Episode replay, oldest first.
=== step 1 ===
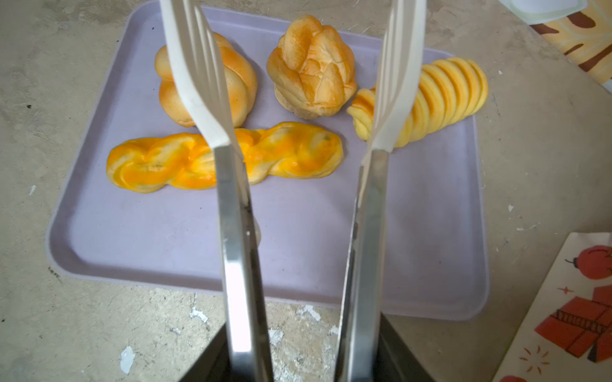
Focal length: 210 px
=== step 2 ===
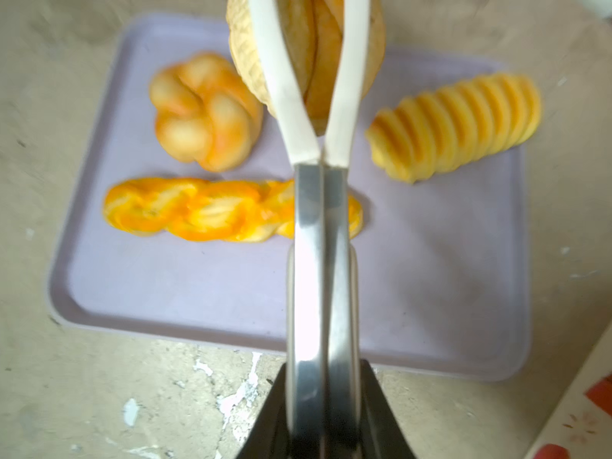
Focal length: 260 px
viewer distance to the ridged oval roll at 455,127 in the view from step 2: 19.6 cm.
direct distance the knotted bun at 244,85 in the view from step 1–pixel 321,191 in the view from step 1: 11.6 cm.
